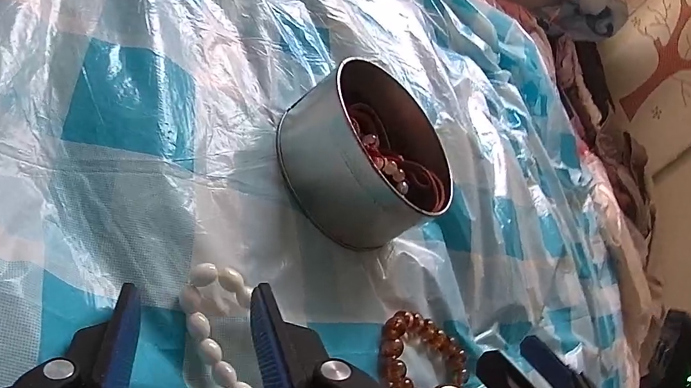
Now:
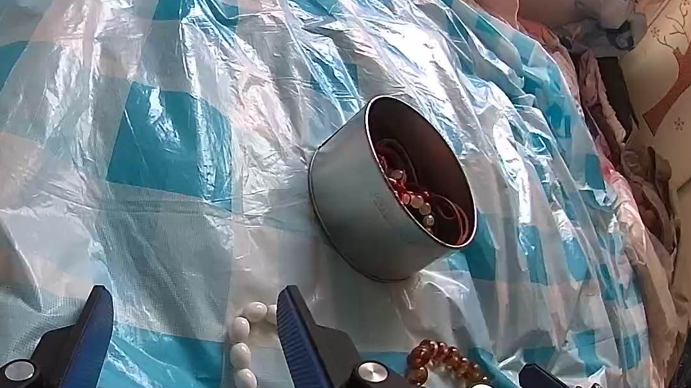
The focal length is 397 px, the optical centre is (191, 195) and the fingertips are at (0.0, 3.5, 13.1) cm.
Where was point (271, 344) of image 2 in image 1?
[237, 311]
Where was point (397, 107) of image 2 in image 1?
[371, 70]
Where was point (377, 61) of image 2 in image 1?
[350, 27]
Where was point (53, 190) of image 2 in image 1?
[4, 149]
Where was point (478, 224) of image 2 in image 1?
[454, 193]
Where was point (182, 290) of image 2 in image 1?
[140, 255]
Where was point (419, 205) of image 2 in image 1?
[393, 171]
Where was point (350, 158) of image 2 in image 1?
[321, 119]
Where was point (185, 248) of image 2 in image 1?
[144, 210]
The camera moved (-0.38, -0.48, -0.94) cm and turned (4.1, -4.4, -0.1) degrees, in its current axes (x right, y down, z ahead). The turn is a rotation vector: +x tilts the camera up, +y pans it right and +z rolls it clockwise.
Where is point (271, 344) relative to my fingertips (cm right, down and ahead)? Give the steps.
Match in image 1: (237, 311)
Lens distortion: small
Corrected for the turn = (237, 311) rotated by (-4.1, 4.4, 0.1) degrees = (270, 344)
Disparity in x = 270 - 271 = -1 px, too small to triangulate
Estimated depth: about 14.9 cm
Right of the camera: about 3.2 cm
Down from the camera: about 6.0 cm
From the fingertips = (right, down, depth) - fingertips = (3.2, 6.0, 14.9) - (0.0, 3.5, 13.1) = (3.2, 2.5, 1.8) cm
Is that point where the fingertips would close? no
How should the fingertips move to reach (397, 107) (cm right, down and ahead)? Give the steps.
Match in image 1: (371, 70)
Lens distortion: too large to triangulate
Estimated depth: about 21.4 cm
Right of the camera: about 12.6 cm
Down from the camera: about -5.4 cm
From the fingertips = (right, down, depth) - fingertips = (12.6, -5.4, 21.4) - (0.0, 3.5, 13.1) = (12.6, -8.9, 8.3) cm
Is that point where the fingertips would close? no
